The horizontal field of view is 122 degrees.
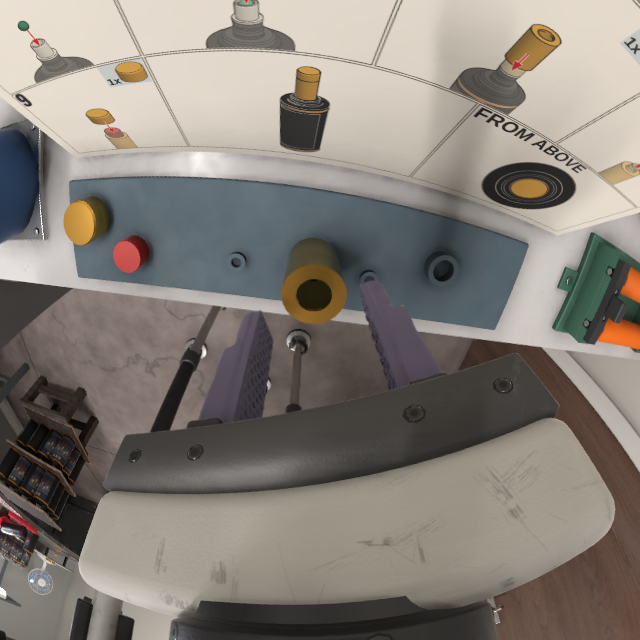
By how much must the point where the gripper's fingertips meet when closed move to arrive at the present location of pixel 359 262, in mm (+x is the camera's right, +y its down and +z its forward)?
(32, -40, 68)

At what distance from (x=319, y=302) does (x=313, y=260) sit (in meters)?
0.036

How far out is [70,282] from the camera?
8.64 inches

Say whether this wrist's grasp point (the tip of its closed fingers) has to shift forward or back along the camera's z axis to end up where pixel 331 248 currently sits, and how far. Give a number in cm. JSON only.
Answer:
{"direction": "forward", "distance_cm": 5.2}

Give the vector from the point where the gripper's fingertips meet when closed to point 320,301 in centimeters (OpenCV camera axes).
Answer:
(0.3, -0.9, 4.2)

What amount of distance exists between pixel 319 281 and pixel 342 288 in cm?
5.9

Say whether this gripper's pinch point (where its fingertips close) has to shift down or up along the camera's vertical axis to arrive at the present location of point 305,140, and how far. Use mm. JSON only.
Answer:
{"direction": "up", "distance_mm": 103}

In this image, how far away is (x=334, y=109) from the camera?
124 mm

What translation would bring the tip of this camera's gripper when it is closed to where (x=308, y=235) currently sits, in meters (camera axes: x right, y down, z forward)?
(-0.005, -0.057, 0.057)

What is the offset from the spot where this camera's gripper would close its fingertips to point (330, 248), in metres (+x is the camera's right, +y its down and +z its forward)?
(0.010, -0.046, 0.049)

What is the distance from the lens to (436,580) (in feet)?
0.094

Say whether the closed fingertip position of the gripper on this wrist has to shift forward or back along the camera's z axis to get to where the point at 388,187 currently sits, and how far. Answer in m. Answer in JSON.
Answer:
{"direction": "forward", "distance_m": 0.045}

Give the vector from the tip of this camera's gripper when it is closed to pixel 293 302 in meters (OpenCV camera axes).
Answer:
(-0.012, -0.007, 0.018)

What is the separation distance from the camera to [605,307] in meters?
0.199

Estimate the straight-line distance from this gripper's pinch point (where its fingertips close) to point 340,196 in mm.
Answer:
94

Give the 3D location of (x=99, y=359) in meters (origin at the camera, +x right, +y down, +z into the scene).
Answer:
(-1.089, 0.195, 1.199)

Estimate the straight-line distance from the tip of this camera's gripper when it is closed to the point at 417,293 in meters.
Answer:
0.118

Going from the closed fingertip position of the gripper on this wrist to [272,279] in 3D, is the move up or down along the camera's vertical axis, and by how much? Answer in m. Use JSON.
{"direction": "up", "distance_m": 0.027}

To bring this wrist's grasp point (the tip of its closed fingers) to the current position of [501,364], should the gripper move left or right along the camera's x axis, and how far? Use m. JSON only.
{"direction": "right", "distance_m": 0.045}

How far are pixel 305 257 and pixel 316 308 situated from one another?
3.4 centimetres
